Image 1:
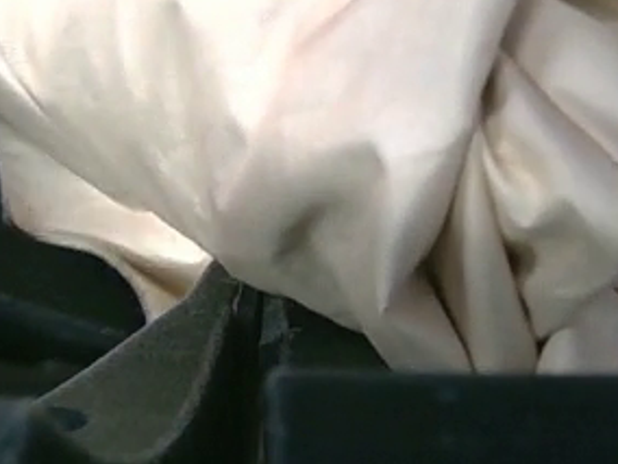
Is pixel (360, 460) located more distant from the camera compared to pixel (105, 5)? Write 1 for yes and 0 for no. 0
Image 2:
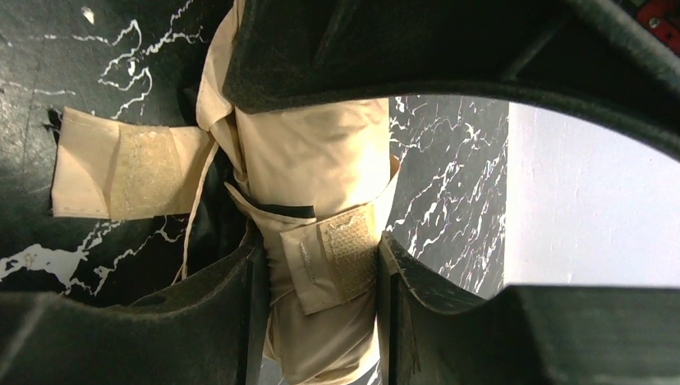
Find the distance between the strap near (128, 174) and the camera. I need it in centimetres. I'd estimate 10.2 centimetres.
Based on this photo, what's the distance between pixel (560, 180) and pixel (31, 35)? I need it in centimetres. 65.3 centimetres
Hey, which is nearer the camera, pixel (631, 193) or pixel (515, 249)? Looks like pixel (631, 193).
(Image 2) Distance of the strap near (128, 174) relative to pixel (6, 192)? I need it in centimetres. That's roughly 2.6 centimetres.
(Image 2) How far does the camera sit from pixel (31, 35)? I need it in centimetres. Around 8.6 centimetres.
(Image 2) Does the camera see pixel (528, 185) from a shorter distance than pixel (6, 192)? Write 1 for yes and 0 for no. 0
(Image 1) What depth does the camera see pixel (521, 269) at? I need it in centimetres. Approximately 8.3 centimetres.
